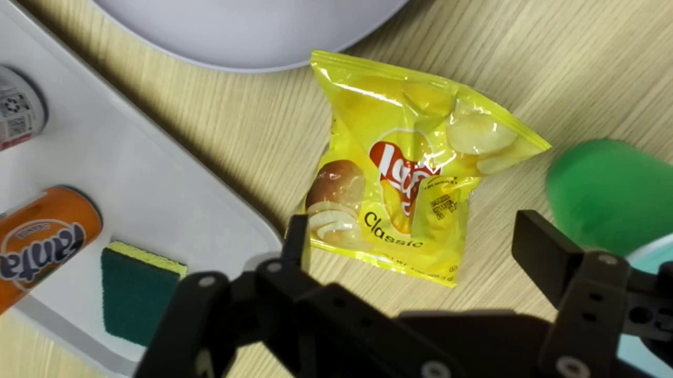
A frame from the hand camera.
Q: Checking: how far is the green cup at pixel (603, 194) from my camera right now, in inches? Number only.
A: 7.3
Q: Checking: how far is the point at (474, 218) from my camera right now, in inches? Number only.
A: 10.6
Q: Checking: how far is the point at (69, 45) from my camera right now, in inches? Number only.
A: 10.5
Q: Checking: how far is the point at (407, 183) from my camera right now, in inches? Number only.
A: 7.8
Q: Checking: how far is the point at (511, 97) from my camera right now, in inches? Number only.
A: 9.0
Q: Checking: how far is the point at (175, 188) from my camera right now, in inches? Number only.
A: 11.9
